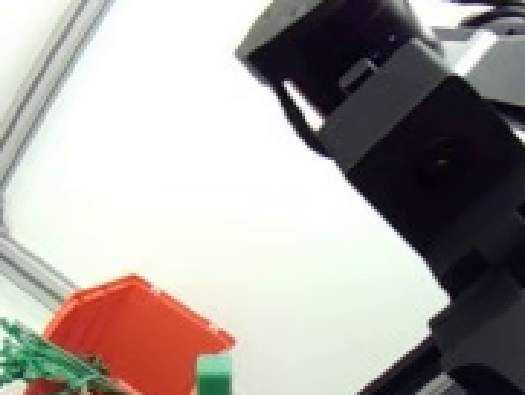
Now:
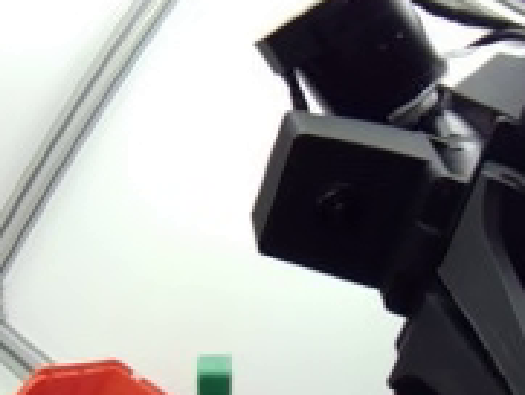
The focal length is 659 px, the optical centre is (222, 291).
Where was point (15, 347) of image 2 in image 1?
[20, 260]
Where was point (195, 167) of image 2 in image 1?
[203, 73]
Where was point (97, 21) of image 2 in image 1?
out of view
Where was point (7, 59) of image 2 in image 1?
out of view
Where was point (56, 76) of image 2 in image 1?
out of view
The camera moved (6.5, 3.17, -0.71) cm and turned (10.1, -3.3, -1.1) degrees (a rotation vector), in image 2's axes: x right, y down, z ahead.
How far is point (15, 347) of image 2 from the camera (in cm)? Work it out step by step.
Same point in image 1: (20, 260)
Lens distortion: too large to triangulate
Depth by eye ~ 89.4 cm
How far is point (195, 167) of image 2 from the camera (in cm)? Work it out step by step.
Same point in image 1: (203, 73)
Lens distortion: too large to triangulate
Depth by eye ~ 87.8 cm
